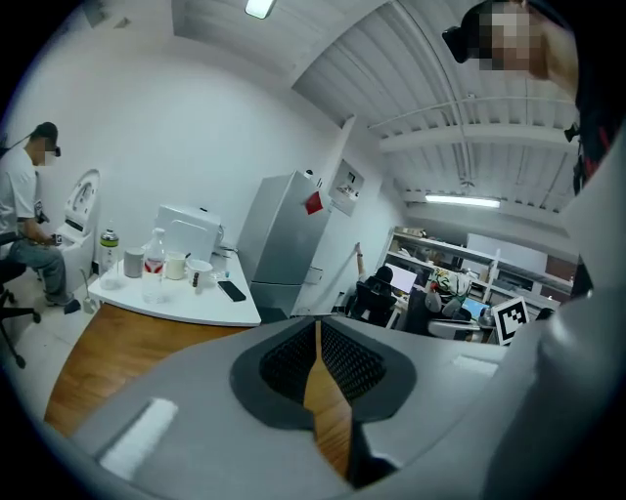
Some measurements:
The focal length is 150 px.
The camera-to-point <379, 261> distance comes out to 2.91 m.
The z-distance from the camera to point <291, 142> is 1.40 m.
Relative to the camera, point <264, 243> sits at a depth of 0.98 m.
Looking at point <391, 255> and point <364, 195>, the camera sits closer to point <364, 195>.
